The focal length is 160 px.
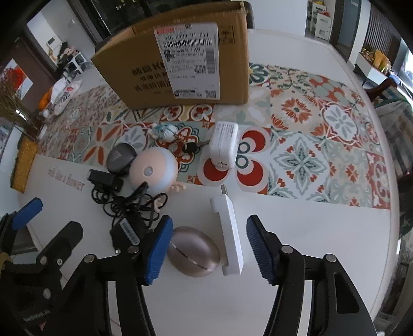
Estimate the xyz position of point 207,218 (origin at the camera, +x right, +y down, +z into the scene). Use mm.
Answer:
(-2, 49, 186)

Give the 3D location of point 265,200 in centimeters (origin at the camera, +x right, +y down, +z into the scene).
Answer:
(6.7, 2.7, 18.1)

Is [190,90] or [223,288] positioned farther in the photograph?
[190,90]

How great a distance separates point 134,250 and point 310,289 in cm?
20.2

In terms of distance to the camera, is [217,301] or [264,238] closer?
[264,238]

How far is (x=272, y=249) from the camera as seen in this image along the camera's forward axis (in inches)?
2.93

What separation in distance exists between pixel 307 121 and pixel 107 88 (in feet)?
1.757

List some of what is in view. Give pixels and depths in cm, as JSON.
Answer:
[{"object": "white power brick", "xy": [223, 144], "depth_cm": 16.4}, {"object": "small figurine keychain", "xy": [165, 131], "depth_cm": 21.0}, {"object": "metallic oval case", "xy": [194, 255], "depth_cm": 14.7}, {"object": "button", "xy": [147, 171], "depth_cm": 18.4}, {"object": "white USB stick", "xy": [229, 232], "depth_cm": 13.2}]

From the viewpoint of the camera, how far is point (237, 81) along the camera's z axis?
0.609ft

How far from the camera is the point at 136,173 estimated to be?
186 millimetres

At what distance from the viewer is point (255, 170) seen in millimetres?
196

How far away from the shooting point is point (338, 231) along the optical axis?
14.7 centimetres

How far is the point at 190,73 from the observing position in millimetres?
182

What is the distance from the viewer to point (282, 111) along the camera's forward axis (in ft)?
0.720

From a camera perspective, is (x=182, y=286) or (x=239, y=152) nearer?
(x=182, y=286)

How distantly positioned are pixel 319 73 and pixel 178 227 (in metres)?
0.426

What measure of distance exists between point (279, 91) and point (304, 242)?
0.244 meters

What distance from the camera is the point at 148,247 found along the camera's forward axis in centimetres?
7.9
